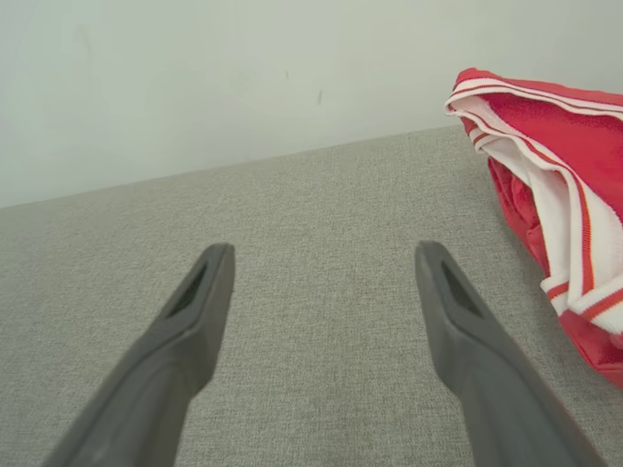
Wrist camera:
> Which of pixel (563, 279) and pixel (332, 46) is at the front, depth-wise?
1: pixel (563, 279)
2: pixel (332, 46)
1
> Which of pixel (463, 297) and pixel (559, 208) is at the front, depth-wise?
1: pixel (463, 297)
2: pixel (559, 208)
1
> Which of pixel (557, 108) and pixel (63, 346) is at the front, depth-wise?
1: pixel (63, 346)
2: pixel (557, 108)
2
> How far is pixel (300, 314) from me, looking through this camera?
1: 25.5 cm
2: 44.7 cm
3: 14.6 cm
1
> Determine the distance from pixel (332, 46) to pixel (559, 208).
1: 16.5 cm
2: 40.2 cm
3: 25.7 cm
4: 62.9 cm
2
> how far is it pixel (563, 279) to pixel (557, 108)
1: 45.2 cm
2: 10.0 cm
3: 21.3 cm
2
> Please estimate how far pixel (300, 314) lies from pixel (63, 346).
1: 33.0 cm
2: 72.0 cm
3: 157.5 cm
4: 15.1 cm
4
